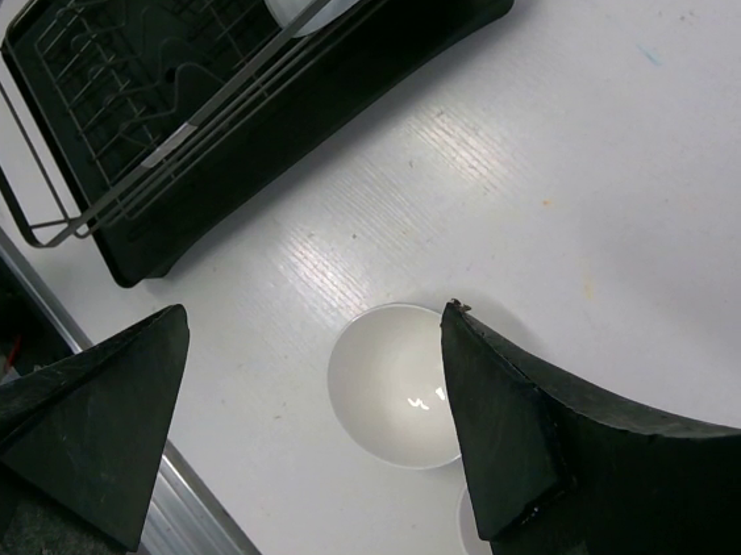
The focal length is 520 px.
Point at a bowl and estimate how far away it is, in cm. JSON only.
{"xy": [388, 397], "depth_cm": 42.8}
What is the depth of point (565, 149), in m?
0.380
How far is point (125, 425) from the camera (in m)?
0.105
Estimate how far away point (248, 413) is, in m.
0.482
